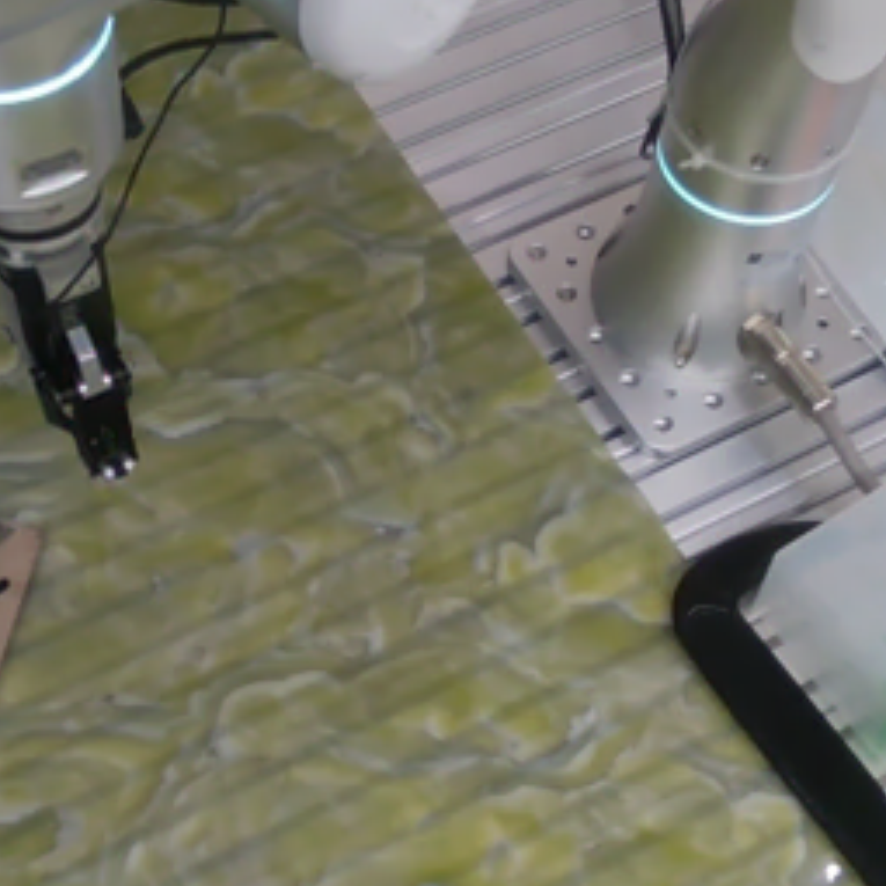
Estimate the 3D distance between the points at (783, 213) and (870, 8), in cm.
18.1
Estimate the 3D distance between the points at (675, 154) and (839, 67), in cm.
13.7
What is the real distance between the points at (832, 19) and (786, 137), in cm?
10.7
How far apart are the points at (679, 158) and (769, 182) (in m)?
0.064
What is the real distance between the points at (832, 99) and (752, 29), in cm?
7.1
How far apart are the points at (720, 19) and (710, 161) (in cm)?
9.5
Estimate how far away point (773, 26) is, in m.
0.944
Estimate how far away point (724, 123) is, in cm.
101.9
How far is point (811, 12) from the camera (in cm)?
91.0
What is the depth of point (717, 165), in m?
1.047
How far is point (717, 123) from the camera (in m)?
1.023
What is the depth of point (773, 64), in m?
0.965
